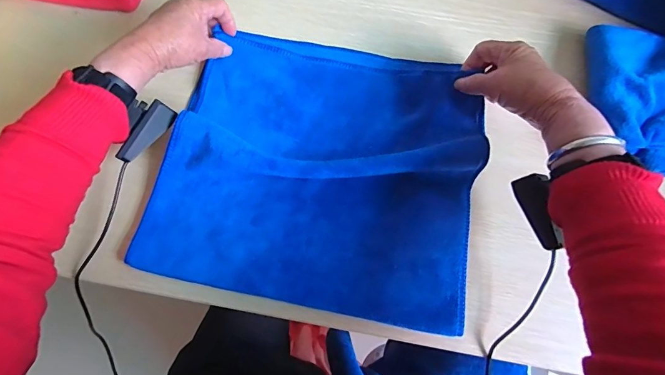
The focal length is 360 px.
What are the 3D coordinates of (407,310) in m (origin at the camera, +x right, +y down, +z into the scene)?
(0.071, 0.117, 0.348)

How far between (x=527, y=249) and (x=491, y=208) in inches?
2.09

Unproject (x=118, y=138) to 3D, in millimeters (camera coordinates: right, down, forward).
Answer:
(-201, -46, 328)

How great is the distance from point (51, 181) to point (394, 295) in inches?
12.55

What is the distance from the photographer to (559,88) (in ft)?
1.01

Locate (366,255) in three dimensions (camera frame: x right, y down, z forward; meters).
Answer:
(0.034, 0.069, 0.366)

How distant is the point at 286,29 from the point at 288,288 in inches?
12.45

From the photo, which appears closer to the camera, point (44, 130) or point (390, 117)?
point (44, 130)

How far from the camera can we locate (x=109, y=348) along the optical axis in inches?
17.60

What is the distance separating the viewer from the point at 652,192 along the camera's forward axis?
0.842ft

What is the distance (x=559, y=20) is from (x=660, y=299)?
38.7cm

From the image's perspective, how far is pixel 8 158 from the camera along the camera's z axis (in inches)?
10.30

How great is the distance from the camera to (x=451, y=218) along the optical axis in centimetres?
37.7

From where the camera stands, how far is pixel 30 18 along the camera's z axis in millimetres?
494

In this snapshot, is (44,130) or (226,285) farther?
(226,285)

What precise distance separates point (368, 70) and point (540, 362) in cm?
35.1

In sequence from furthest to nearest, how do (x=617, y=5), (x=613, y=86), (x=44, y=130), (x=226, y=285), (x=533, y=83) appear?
1. (x=617, y=5)
2. (x=613, y=86)
3. (x=226, y=285)
4. (x=533, y=83)
5. (x=44, y=130)

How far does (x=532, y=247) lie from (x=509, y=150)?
0.372 ft

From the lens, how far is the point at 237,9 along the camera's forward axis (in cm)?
45.0

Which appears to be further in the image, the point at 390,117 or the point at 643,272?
the point at 390,117

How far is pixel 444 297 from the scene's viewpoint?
357mm

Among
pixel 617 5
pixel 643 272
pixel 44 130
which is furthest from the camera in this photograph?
pixel 617 5

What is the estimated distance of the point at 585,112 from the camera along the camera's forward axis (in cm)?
29.5
